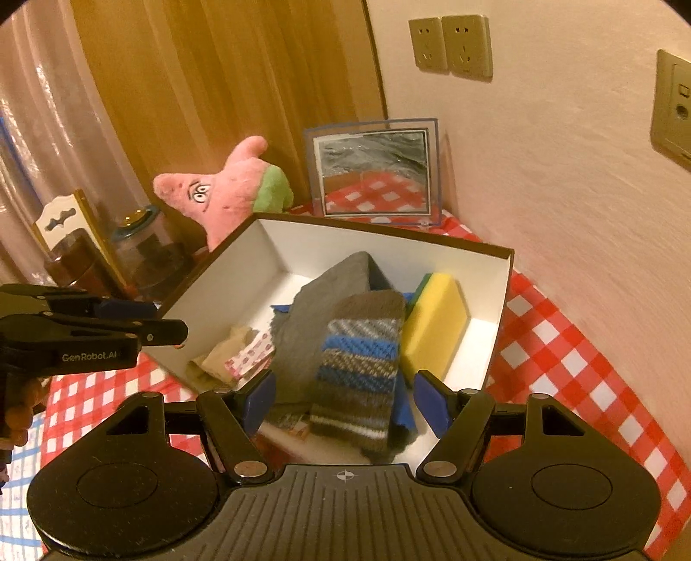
1. Distance from camera: which is greater, pixel [587, 329] or pixel [282, 256]?
pixel [282, 256]
2. how far between pixel [527, 124] and pixel [491, 420]
Answer in mm. Just the number.
349
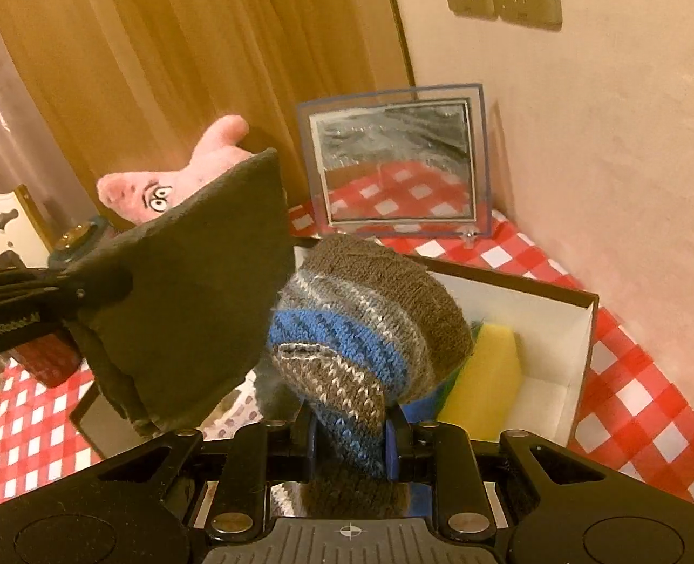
3. Distance from camera: which is greater, pixel [627, 509] or pixel [279, 357]?
pixel [279, 357]
4. how far between pixel [590, 223] and pixel [567, 420]
Answer in mm. Just the number.
215
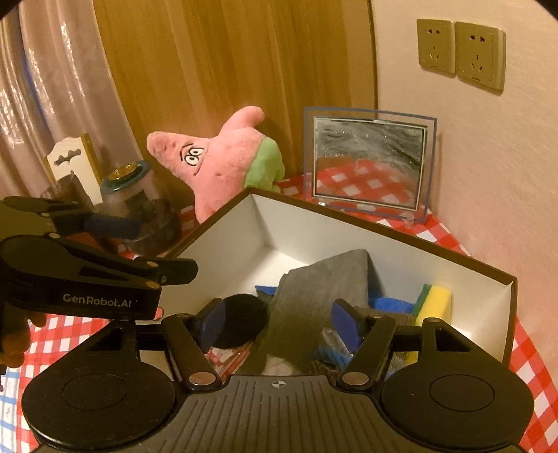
5. Distance from camera: which is greater, pixel [111, 104] or pixel [449, 276]?
pixel [111, 104]
6. how far between pixel [448, 106] and pixel [180, 302]
Answer in mm. Just the number.
468
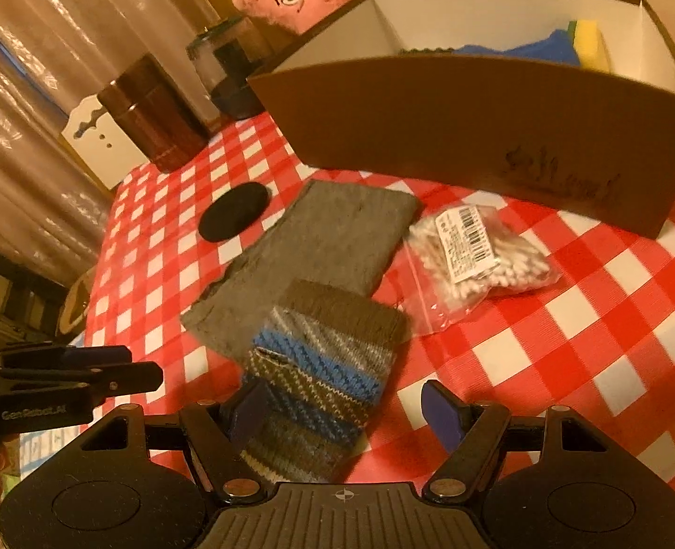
7. Distance from camera: which is greater, pixel [288, 426] or pixel [249, 280]?
pixel [249, 280]
8. how far between pixel [628, 376] and pixel [555, 36]
Answer in mm. Just the number.
279
